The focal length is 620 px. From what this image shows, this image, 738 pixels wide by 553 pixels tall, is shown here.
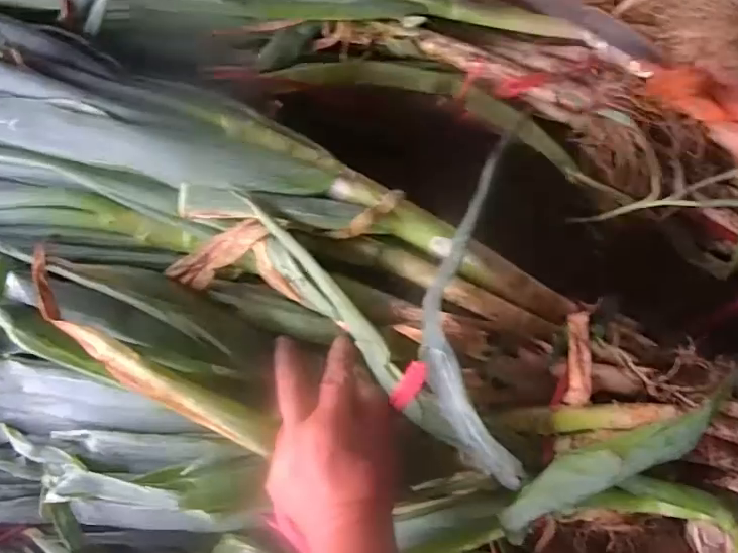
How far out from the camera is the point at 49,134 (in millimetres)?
425

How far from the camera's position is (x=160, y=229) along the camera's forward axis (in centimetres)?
43.3

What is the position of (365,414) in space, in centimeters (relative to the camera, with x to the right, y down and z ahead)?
(-0.2, 8.7, 39.0)

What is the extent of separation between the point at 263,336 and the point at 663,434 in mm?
286

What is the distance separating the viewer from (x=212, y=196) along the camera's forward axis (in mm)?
419

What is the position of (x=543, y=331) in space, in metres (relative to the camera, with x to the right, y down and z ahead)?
(0.120, 0.037, 0.416)

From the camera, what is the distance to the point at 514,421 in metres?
0.40

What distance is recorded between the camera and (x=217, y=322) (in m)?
0.43

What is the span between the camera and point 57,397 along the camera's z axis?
43.2 centimetres

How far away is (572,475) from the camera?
369 mm

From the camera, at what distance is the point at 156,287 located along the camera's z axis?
419 millimetres

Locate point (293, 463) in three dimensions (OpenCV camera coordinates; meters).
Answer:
(-0.047, 0.115, 0.371)

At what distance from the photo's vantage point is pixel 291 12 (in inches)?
19.83
